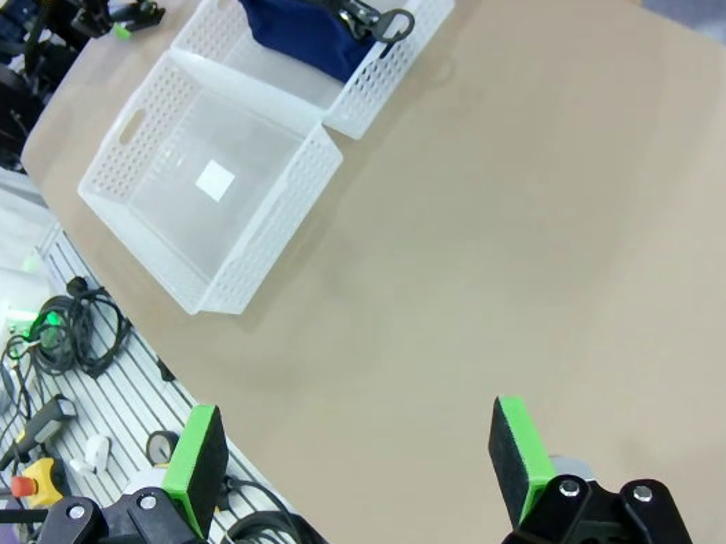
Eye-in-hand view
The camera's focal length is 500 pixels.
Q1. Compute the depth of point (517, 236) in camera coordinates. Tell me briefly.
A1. Roughly 40.7 centimetres.

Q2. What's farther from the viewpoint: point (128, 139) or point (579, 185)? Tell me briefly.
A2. Point (128, 139) is more distant.

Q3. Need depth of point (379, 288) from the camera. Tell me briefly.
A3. Roughly 44.5 centimetres.

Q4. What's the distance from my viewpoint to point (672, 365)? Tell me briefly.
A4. Depth: 33.0 centimetres.

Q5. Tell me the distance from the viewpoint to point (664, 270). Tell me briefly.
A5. It's roughly 35.0 centimetres from the lens.

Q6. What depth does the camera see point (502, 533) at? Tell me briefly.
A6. About 35.0 centimetres from the camera.

